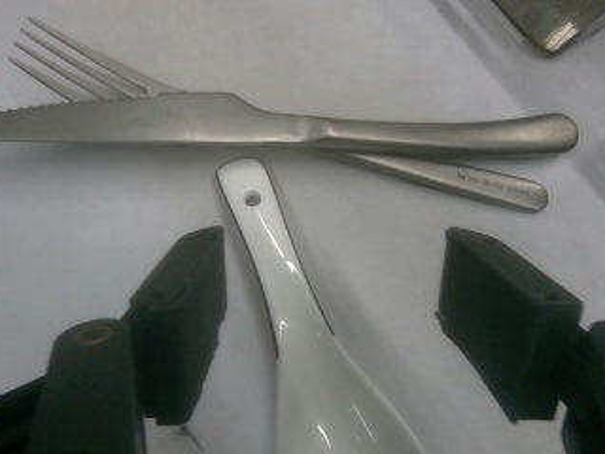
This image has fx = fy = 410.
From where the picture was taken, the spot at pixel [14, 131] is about 12.5 cm away.
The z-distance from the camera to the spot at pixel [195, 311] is 7.6 cm.
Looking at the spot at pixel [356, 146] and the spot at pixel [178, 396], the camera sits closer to the spot at pixel [178, 396].
